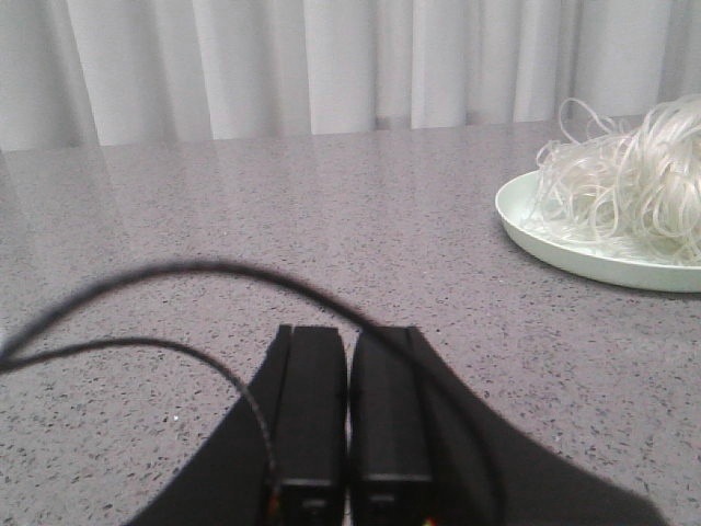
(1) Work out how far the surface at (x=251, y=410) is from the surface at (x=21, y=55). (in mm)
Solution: They're about 760 millimeters apart.
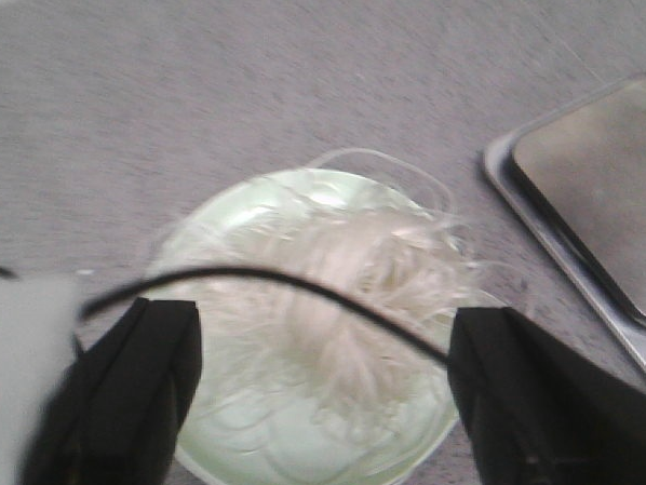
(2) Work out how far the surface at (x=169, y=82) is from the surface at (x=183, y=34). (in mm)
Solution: They're about 51 millimeters apart.
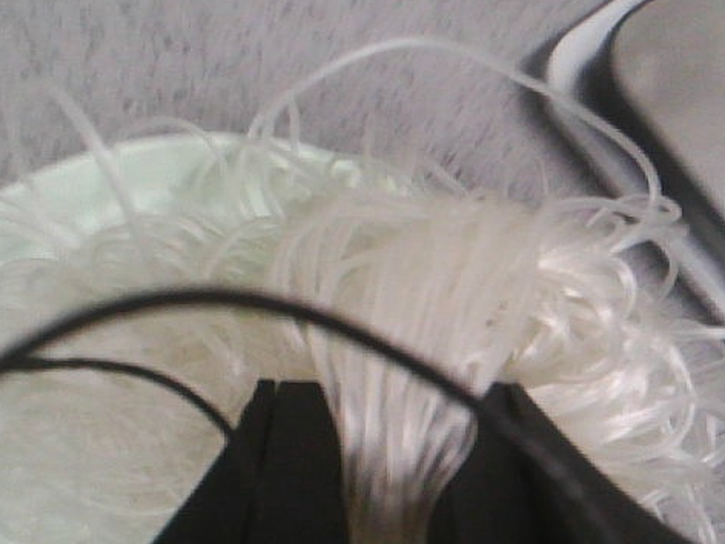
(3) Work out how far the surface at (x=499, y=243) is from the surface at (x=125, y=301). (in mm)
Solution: They're about 88 millimeters apart.
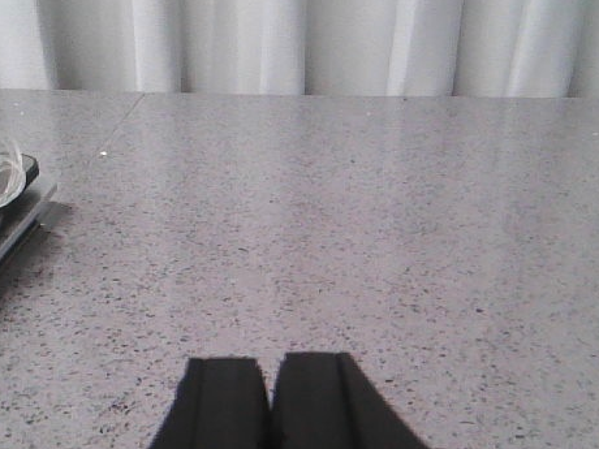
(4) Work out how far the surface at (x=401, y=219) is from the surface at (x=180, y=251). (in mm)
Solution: They're about 142 millimeters apart.
